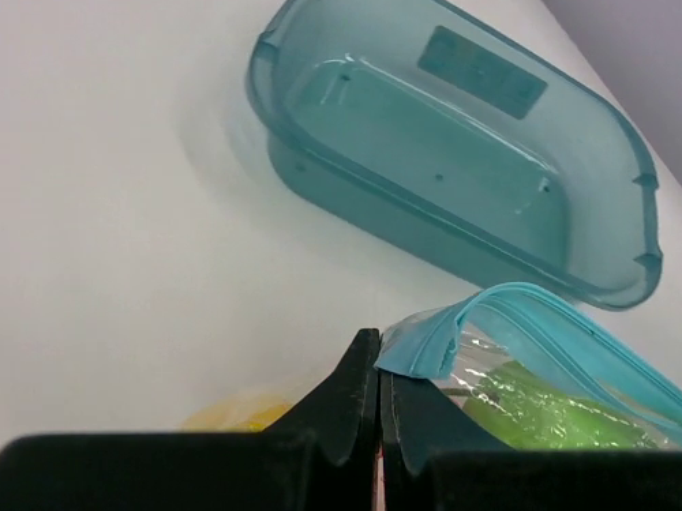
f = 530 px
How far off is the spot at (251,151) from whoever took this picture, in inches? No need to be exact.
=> It's 17 in away.
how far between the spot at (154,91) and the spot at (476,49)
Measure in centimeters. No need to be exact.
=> Somewhere around 29 cm.
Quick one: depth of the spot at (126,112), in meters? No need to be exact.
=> I'd say 0.42 m.
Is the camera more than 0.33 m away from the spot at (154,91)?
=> Yes.
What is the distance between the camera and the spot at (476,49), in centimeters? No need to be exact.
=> Roughly 51 cm from the viewpoint.
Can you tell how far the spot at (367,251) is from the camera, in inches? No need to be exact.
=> Somewhere near 17 in.
